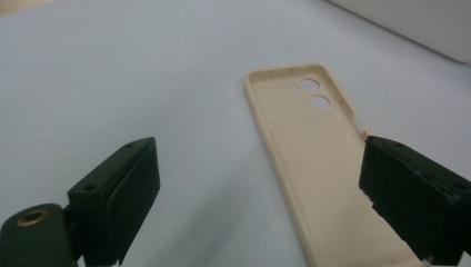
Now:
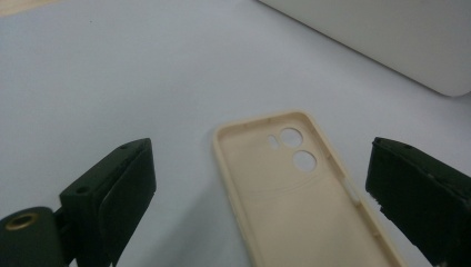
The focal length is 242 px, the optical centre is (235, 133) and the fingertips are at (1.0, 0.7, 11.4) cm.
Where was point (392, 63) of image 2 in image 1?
[406, 32]
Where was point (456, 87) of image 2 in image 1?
[466, 51]
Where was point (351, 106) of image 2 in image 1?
[365, 66]
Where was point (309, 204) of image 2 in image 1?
[321, 132]
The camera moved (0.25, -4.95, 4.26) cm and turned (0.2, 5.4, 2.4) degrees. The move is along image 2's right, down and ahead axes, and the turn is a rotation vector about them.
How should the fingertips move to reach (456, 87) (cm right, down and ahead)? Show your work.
In image 1: (466, 51)
Lens distortion: small
Without the rotation = (466, 51) rotated by (-0.2, -5.4, -2.4) degrees = (422, 50)
Parallax in y = 50 - 87 = -37 px
Pixels from centre = 50 - 133 = -83 px
Depth = (focal length · move down - pixels from centre · move ahead) / parallax = (242 · (-4.95) - (-83) · 4.26) / (-37) = (-1197.9 - (-353.58)) / (-37) = -844.32 / (-37) = 22.8 cm
Right of the camera ≈ 21.0 cm
Down from the camera ≈ -4.4 cm
Offset = (right, down, depth) - fingertips = (21.0, -4.4, 22.8) - (1.0, 0.7, 11.4) = (20.0, -5.1, 11.4) cm
Between the fingers? no
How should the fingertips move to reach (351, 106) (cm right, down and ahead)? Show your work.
In image 1: (365, 66)
Lens distortion: small
Without the rotation = (365, 66) rotated by (-0.2, -5.4, -2.4) degrees = (334, 65)
Parallax in y = 65 - 106 = -41 px
Pixels from centre = 65 - 133 = -68 px
Depth = (focal length · move down - pixels from centre · move ahead) / parallax = (242 · (-4.95) - (-68) · 4.26) / (-41) = (-1197.9 - (-289.68)) / (-41) = -908.22 / (-41) = 22.2 cm
Right of the camera = (x - centre x) · depth / focal length = (351 - 235) · 22.2 / 242 = 10.6 cm
Down from the camera = (y - centre y) · depth / focal length = (106 - 133) · 22.2 / 242 = -2.5 cm
Offset = (right, down, depth) - fingertips = (10.6, -2.5, 22.2) - (1.0, 0.7, 11.4) = (9.6, -3.2, 10.8) cm
Between the fingers? no
